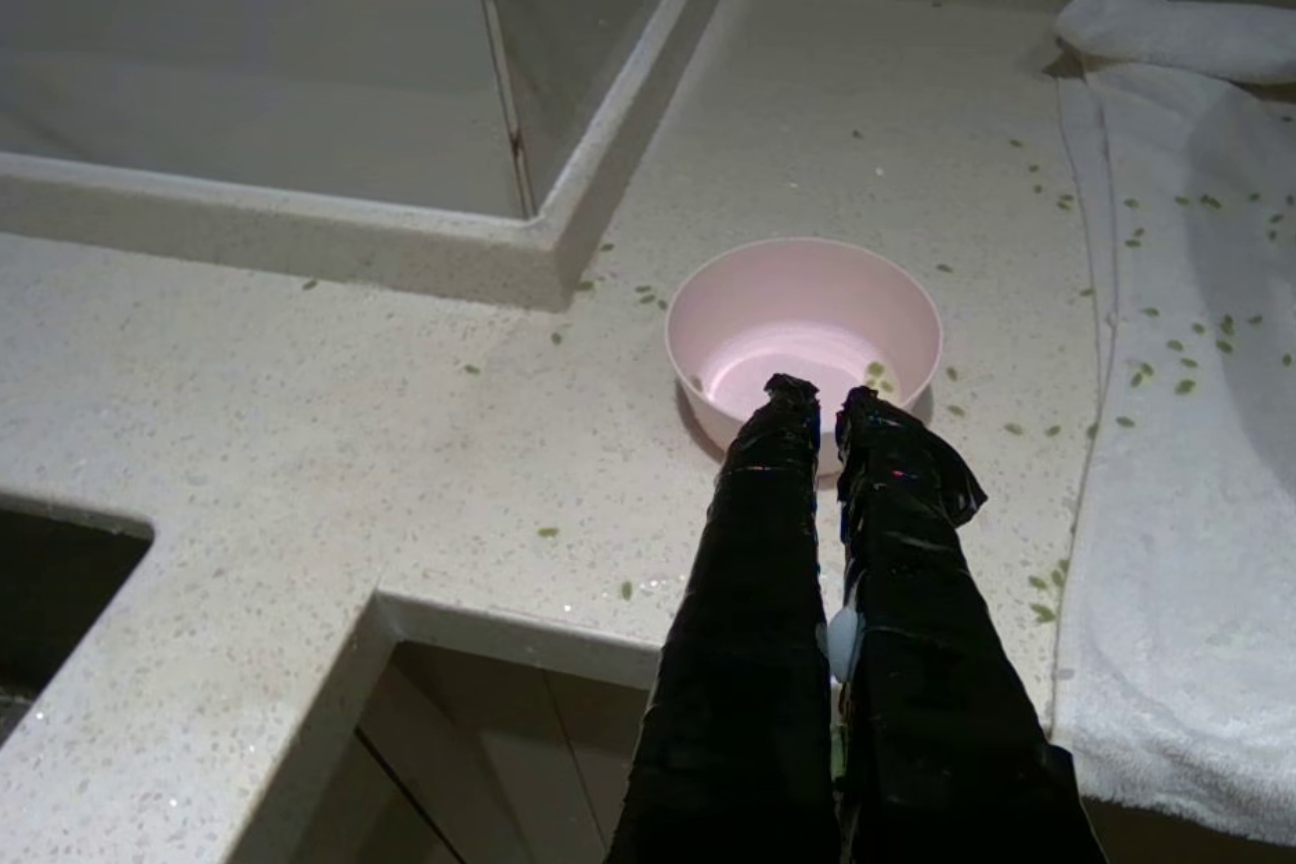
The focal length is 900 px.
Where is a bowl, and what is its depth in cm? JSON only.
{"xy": [802, 307], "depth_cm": 45.2}
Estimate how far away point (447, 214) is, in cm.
44.6
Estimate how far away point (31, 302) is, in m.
0.472
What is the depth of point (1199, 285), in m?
0.487
